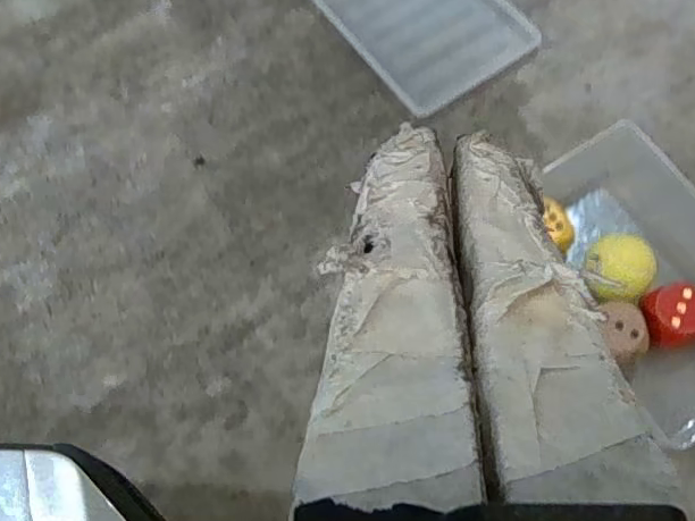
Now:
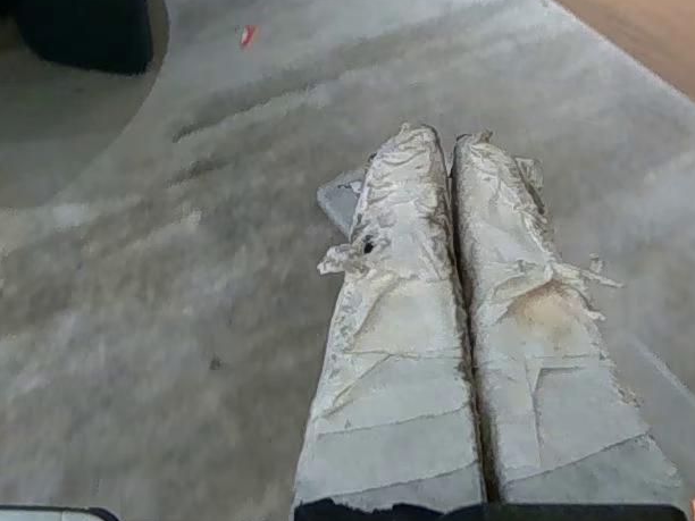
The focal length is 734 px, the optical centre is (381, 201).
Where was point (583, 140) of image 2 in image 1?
out of view
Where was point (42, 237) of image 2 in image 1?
[2, 33]
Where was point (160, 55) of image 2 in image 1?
out of view
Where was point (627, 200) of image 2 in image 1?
out of view
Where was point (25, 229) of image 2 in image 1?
out of view
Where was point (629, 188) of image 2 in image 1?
out of view
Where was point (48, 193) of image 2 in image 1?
out of view
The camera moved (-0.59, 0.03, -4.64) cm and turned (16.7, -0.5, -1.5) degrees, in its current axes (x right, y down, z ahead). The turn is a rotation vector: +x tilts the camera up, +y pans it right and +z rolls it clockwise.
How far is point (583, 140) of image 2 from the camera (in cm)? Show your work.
In image 1: out of view, so can't triangulate
Estimated depth ~ 107.1 cm
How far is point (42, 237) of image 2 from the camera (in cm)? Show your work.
In image 1: (2, 33)
Lens distortion: small
With the camera's turn undone = (2, 33) rotated by (-16.7, 0.5, 1.5) degrees = (21, 241)
Disparity in x = 21 - 42 = -21 px
Pixels from centre = 21 - 381 = -360 px
Depth = (focal length * move right - pixels from centre * move ahead) / disparity = (734 * (-0.59) - (-360) * (-4.64)) / (-21) = (-433.06 - 1670.4) / (-21) = -2103.46 / (-21) = 100.2 cm
